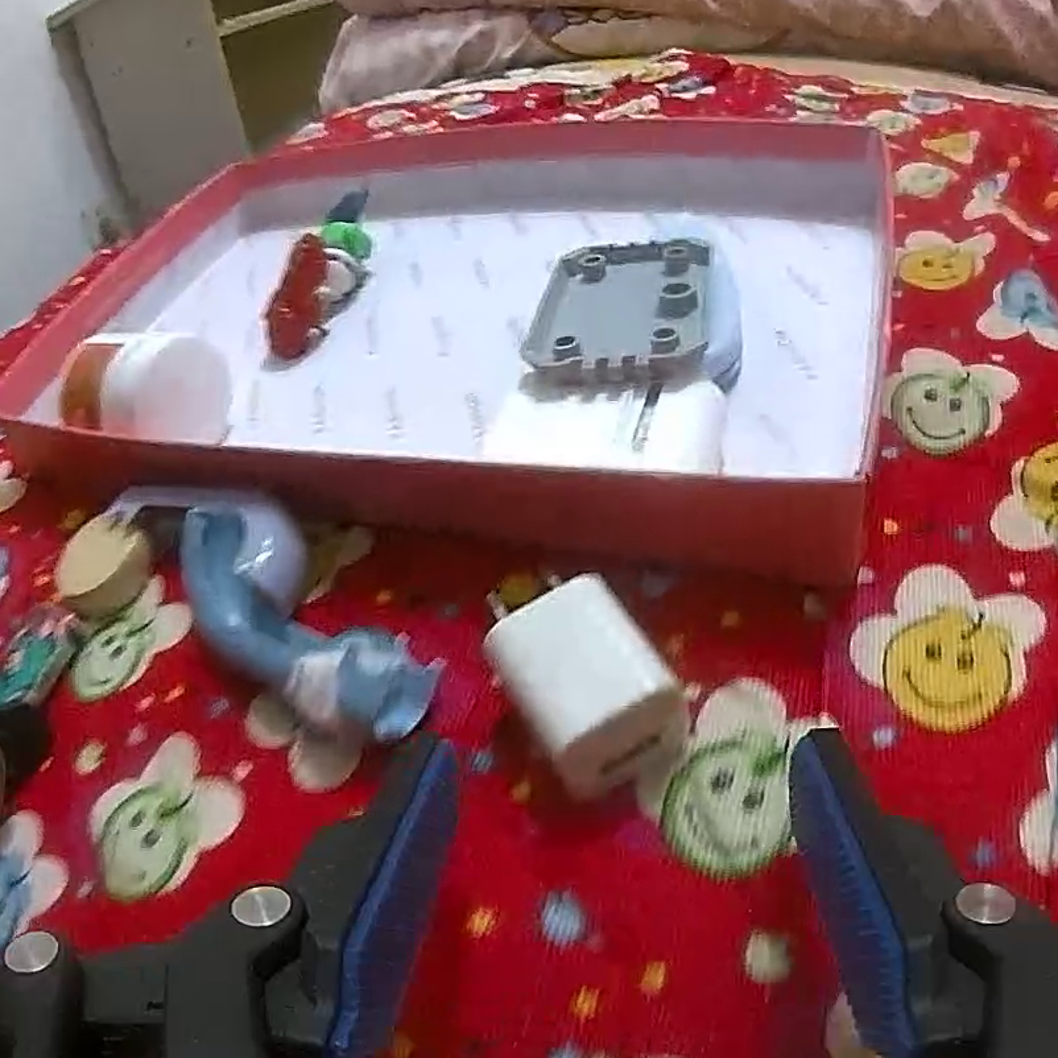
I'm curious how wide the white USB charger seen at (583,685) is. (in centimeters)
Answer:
2.6 cm
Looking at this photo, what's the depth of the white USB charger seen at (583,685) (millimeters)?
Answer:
134 mm
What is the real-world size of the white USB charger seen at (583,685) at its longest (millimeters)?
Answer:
41 mm
